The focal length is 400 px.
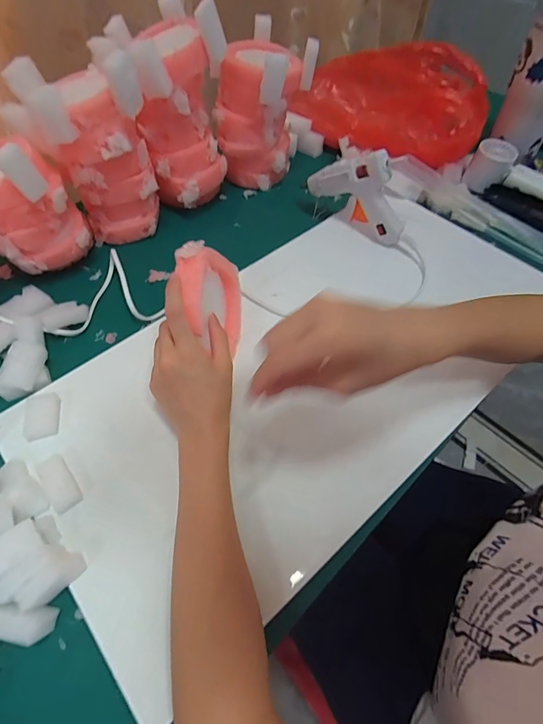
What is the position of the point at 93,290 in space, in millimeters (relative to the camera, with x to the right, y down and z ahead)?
(-224, -90, 491)

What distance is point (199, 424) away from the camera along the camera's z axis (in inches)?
12.82

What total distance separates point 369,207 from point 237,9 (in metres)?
0.53

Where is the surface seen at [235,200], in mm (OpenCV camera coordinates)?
(-54, -242, 593)

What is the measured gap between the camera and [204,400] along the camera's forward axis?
0.33 m

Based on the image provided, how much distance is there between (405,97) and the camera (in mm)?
598

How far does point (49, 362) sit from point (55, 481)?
0.14 m

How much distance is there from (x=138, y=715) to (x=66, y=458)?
0.20 meters

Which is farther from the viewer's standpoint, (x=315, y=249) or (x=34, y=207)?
(x=315, y=249)

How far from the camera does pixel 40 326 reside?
1.388ft

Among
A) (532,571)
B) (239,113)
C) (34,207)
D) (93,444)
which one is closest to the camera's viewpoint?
(532,571)

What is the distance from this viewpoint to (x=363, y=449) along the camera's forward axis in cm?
38.4

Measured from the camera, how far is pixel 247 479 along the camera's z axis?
0.34 m

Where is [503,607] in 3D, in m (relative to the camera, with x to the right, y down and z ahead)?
(0.153, 0.162, 0.270)

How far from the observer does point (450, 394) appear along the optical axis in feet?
1.34

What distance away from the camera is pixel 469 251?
53.1 centimetres

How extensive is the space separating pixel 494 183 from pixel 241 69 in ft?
1.27

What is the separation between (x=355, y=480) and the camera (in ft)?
1.20

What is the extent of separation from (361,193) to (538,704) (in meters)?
0.48

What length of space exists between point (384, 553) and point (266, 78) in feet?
2.03

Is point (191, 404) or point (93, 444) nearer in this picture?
point (191, 404)

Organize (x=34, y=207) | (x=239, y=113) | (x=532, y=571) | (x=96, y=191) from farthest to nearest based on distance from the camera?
(x=239, y=113) → (x=96, y=191) → (x=34, y=207) → (x=532, y=571)

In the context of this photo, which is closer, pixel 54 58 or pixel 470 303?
pixel 470 303
